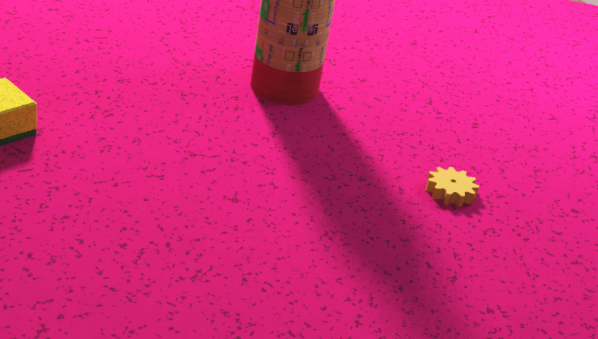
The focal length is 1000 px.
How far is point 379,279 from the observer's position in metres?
0.846

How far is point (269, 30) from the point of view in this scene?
103.5cm

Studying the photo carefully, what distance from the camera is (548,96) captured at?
117.8 centimetres

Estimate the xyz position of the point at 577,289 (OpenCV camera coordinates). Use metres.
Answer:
(0.243, 0.104, 0.874)

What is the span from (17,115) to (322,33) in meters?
0.320

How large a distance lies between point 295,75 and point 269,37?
1.95 inches

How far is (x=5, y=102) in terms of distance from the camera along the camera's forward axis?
927 millimetres

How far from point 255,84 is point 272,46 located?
0.056 m

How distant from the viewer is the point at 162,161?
948mm

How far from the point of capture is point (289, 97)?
1.067 metres

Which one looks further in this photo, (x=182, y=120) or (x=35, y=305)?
(x=182, y=120)

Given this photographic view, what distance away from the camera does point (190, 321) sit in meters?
0.770

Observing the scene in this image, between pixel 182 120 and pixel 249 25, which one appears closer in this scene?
pixel 182 120

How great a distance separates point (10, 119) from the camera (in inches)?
36.30

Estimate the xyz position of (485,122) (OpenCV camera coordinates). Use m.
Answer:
(0.205, -0.052, 1.102)

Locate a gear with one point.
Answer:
(452, 186)

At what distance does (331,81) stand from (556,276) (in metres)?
0.366

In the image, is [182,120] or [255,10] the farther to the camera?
[255,10]
